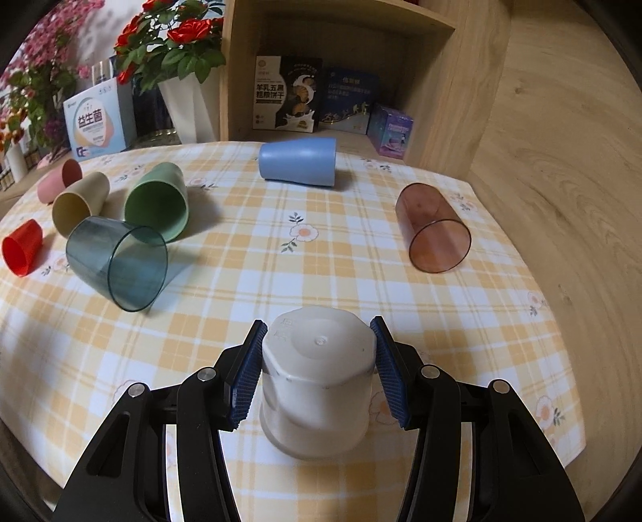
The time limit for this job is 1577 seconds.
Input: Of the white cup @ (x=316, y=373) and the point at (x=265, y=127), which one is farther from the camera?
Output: the point at (x=265, y=127)
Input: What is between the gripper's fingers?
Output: An upside-down white cup is between the gripper's fingers.
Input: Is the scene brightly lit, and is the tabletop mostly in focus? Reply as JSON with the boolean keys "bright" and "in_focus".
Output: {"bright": true, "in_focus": true}
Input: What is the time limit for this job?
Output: The time limit is 1577 seconds.
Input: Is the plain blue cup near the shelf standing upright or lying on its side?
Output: The plain blue cup is lying on its side.
